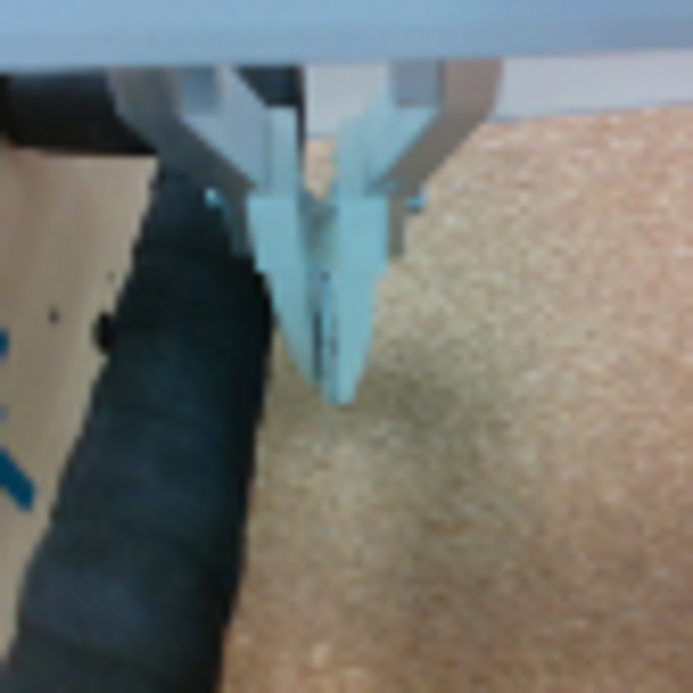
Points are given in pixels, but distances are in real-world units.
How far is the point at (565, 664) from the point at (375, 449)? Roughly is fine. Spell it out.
Ninety-seven millimetres.
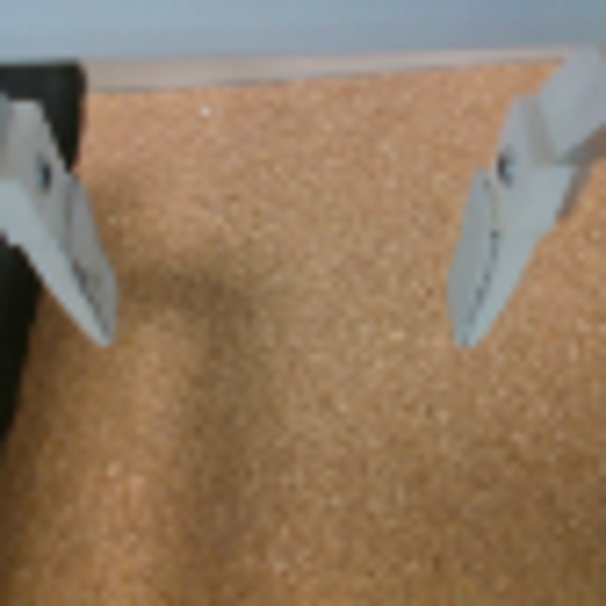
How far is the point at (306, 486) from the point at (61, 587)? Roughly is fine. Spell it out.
One hundred thirteen millimetres.
